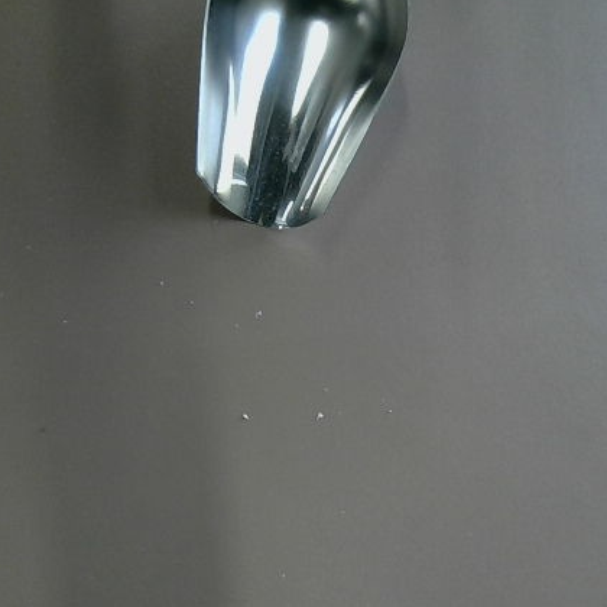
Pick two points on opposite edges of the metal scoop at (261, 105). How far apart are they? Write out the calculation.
Actual size: about 8.9 cm
Opposite edges: (198, 104), (377, 109)
Size in pixels = sqrt((377 - 198)^2 + (109 - 104)^2) = 179 px
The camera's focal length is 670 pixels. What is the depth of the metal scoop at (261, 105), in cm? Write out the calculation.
Depth = focal length * actual size / size in pixels = 670 * 8.9 / 179 = 33.3 cm
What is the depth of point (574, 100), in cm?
36.4
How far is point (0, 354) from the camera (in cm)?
35.1
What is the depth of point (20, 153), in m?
0.351
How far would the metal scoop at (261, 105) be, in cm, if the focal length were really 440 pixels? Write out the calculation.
Depth = focal length * actual size / size in pixels = 440 * 8.9 / 179 = 21.9 cm
